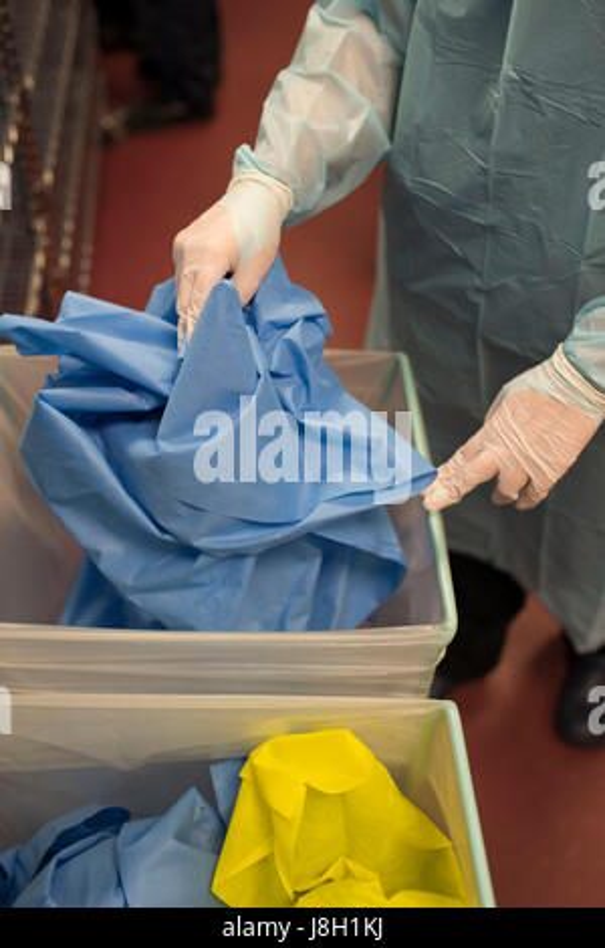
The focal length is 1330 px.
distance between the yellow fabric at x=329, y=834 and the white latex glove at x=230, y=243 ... 54.7 centimeters
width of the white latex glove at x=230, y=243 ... 8.3 centimeters
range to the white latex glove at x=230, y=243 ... 125.8 centimeters
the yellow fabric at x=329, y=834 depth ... 109.9 centimeters
